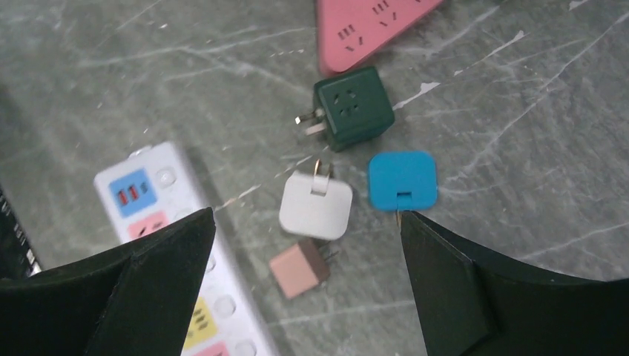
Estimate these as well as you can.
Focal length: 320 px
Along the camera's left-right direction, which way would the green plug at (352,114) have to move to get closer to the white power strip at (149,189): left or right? Left
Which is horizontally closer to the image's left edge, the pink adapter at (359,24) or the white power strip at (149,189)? The white power strip
